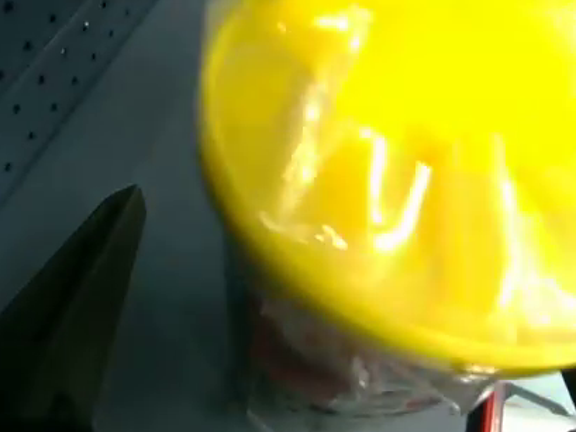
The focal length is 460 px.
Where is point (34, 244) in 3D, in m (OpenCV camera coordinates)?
(-0.145, 0.016, 0.264)

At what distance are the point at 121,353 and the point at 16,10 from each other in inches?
7.43

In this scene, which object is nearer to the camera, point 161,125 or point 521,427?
point 521,427

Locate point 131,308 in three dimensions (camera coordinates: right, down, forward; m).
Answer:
(-0.085, 0.051, 0.251)

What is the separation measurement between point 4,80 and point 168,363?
17.6 centimetres

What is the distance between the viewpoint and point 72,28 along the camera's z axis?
0.293m

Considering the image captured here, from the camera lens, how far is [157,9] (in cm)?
37.9

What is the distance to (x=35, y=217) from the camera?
0.895 feet

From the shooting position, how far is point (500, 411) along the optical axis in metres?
0.241

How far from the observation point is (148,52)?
0.352 metres

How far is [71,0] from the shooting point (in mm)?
284

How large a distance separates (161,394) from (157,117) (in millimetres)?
182

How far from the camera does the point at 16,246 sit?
26.2 cm

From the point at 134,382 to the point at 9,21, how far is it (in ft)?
0.647

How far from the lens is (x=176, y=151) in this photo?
12.03 inches

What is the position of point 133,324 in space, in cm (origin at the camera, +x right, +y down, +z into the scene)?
(-8.3, 5.8, 24.7)

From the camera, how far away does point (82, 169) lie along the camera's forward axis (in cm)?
29.3

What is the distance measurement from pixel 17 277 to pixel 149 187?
88mm

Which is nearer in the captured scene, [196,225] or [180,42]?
[196,225]

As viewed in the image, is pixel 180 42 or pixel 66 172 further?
pixel 180 42

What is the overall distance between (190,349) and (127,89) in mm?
194
